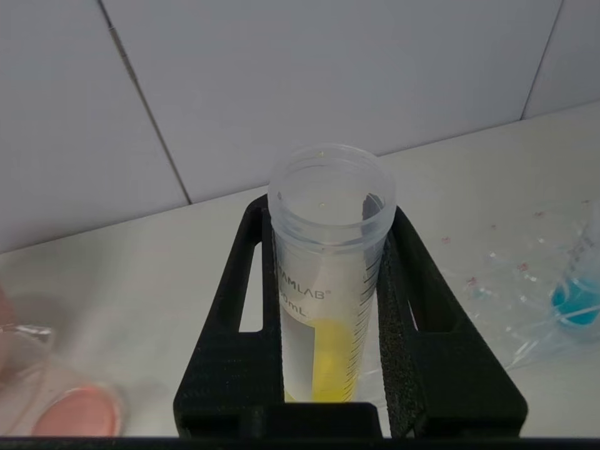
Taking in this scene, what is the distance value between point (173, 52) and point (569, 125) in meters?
0.435

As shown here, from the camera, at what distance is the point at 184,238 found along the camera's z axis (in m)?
0.420

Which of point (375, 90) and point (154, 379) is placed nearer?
point (154, 379)

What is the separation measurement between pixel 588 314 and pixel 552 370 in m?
0.052

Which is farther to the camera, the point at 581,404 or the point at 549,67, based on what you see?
the point at 549,67

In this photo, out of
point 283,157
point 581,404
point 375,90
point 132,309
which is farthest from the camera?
point 283,157

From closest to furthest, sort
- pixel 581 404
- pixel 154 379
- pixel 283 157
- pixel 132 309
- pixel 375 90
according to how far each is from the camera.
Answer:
pixel 581 404 < pixel 154 379 < pixel 132 309 < pixel 375 90 < pixel 283 157

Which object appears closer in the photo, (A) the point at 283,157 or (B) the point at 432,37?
(B) the point at 432,37

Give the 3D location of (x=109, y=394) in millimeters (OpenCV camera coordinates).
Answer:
(-154, 137, 321)

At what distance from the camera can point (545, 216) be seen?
38.7 centimetres

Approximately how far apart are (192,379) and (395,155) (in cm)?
42.9

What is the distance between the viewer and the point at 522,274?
348 millimetres

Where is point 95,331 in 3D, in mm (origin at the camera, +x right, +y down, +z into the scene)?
(-186, 97, 359)

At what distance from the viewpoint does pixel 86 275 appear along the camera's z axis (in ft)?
1.322

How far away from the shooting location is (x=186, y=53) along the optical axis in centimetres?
33.5

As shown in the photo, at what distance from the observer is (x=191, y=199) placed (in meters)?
0.451

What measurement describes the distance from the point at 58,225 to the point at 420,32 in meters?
0.421

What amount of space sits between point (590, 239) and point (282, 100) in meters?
0.272

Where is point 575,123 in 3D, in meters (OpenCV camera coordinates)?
(0.316, -0.116, 0.467)

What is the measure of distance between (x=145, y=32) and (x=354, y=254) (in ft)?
0.980

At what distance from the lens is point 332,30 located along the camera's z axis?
35.1 centimetres

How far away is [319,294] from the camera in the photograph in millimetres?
112

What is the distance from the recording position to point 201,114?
1.242 feet
